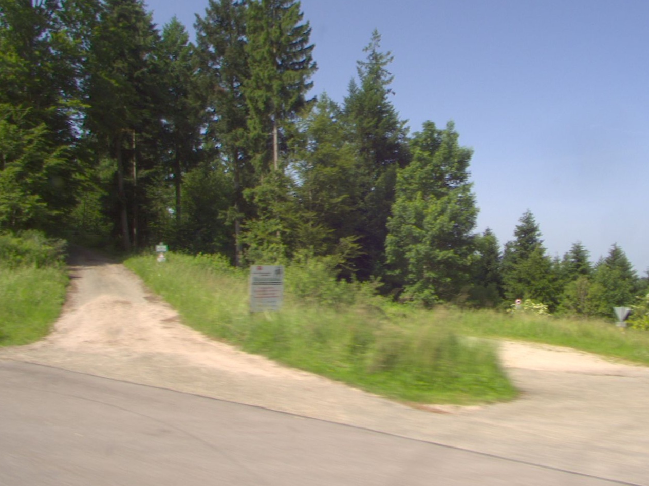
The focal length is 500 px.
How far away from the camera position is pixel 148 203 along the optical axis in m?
49.5

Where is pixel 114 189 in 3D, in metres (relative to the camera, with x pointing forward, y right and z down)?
(48.37, -19.16, -4.71)

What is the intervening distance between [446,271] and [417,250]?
257 cm

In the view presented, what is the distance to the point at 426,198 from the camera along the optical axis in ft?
118

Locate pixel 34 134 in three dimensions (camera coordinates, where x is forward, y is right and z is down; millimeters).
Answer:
(37929, -20388, -7416)

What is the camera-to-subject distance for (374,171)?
54.5 metres

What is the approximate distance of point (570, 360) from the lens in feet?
64.5

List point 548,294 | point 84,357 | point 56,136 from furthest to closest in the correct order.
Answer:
1. point 548,294
2. point 56,136
3. point 84,357

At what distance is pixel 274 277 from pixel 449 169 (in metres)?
23.8

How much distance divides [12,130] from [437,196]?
27.1 meters

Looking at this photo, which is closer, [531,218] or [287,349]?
[287,349]

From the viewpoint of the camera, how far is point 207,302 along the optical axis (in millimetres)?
16235

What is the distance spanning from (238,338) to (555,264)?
61247 millimetres

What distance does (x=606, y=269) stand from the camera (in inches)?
2171

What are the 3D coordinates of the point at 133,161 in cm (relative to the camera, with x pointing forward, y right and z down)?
(4886, -1762, -722)

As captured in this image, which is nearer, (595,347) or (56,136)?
(595,347)

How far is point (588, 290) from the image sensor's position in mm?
54261

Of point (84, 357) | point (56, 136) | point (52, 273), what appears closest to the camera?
point (84, 357)

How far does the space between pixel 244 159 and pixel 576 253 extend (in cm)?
4141

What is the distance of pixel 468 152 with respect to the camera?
34329 mm

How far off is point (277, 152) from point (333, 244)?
302 inches

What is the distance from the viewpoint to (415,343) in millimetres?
7979

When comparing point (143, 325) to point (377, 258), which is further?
point (377, 258)
